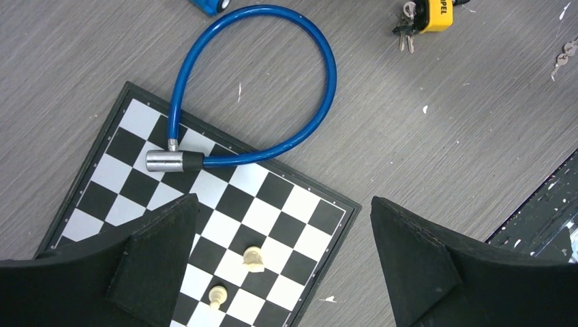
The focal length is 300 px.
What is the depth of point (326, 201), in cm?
36.2
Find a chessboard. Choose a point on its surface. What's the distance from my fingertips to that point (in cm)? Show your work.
Where the fingertips would meet: pixel (282, 200), depth ≈ 14.9 cm
Chessboard: pixel (270, 210), depth ≈ 35.7 cm
Ahead = object depth - fingertip depth = 35.7 - 14.9 = 20.8 cm
Right of the fingertips ≈ -1.9 cm
Down from the fingertips ≈ 3.8 cm
Straight-line distance = sqrt(ahead^2 + right^2 + down^2) = sqrt(20.8^2 + (-1.9)^2 + 3.8^2) = 21.2 cm
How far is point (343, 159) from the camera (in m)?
0.381
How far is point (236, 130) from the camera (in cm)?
36.9
